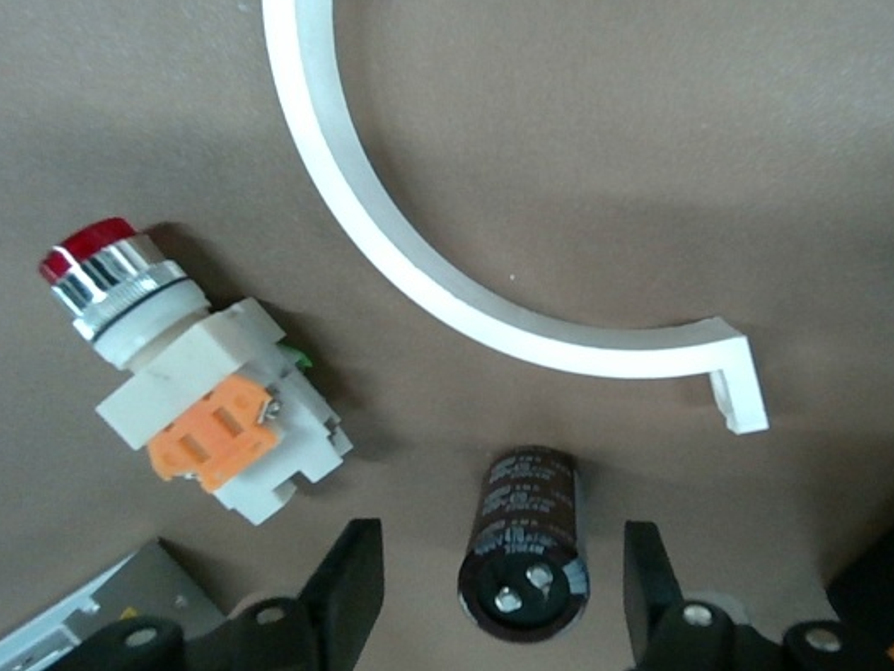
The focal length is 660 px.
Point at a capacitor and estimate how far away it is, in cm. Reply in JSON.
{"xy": [528, 545], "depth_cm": 14.5}
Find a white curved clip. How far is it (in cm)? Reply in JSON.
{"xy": [384, 251], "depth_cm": 14.9}
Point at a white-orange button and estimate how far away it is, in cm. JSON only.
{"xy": [197, 390], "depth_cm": 15.4}
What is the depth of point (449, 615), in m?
0.20
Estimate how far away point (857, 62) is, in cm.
15.9
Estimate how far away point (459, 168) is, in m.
0.17
